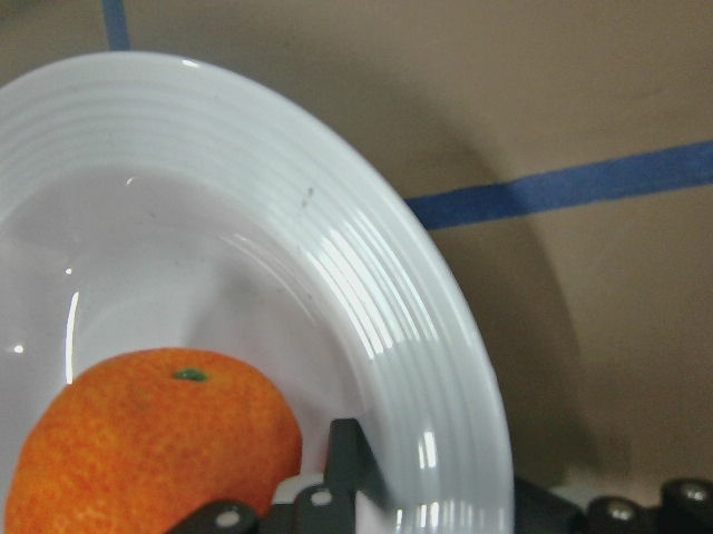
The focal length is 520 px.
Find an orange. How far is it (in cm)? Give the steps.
Position in the image: (162, 433)
Opposite edges: (27, 441), (301, 441)
Apparent size = 301 - 27 = 274 px
Actual size: about 6.8 cm
Depth = focal length * actual size / apparent size = 520 * 6.8 / 274 = 12.9 cm
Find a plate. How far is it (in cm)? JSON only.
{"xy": [184, 210], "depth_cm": 14.6}
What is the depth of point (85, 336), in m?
0.187
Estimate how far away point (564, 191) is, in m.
0.130
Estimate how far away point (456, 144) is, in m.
0.140
